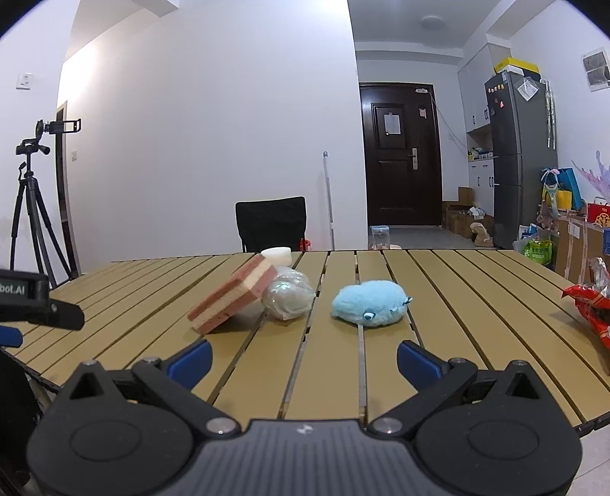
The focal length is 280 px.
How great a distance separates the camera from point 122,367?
24.6 centimetres

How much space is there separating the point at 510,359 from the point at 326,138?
5.721 ft

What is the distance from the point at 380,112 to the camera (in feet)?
11.47

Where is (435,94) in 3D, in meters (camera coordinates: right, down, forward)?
(1.901, -2.673, 3.239)

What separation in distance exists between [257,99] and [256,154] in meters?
0.41

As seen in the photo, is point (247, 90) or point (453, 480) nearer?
point (453, 480)

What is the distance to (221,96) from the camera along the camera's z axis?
1.66 metres

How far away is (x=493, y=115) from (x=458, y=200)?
1703 millimetres

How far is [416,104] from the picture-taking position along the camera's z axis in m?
3.35

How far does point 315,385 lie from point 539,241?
248.1 centimetres

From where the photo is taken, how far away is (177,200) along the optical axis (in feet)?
6.41

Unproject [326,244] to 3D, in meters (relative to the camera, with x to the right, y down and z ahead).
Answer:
(0.134, -0.210, 1.877)

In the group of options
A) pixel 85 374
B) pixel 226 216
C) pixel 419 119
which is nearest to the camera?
pixel 85 374

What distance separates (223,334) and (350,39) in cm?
203.1

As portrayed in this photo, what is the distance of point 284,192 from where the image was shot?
181.7 centimetres

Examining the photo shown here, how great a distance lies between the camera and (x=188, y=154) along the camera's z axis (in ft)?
6.00

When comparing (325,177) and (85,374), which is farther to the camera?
(325,177)

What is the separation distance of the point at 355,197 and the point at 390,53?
312.9 centimetres

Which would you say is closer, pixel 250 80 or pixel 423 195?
pixel 250 80

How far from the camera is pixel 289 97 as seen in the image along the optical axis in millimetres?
1609

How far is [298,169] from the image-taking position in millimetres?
1757

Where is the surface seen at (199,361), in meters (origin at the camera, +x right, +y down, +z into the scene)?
(-0.047, 0.038, 0.114)

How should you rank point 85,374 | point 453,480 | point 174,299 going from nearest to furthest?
point 453,480
point 85,374
point 174,299
